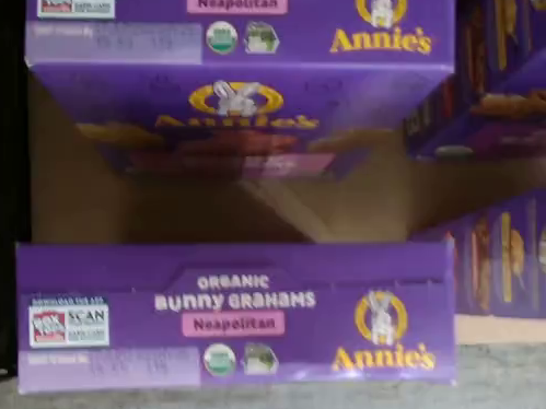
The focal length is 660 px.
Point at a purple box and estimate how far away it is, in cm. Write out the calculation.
Position in the image: (126, 316)
Opposite edges: (19, 319), (453, 311)
Apparent span = √((453 - 19)² + (319 - 311)²) = 434 px
Real span ≈ 13.4 cm
Depth = focal length · real span / apparent span = 660 · 13.4 / 434 = 20.4 cm
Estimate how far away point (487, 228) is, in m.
0.278
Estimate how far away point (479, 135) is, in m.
0.347
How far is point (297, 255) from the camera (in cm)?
20.5
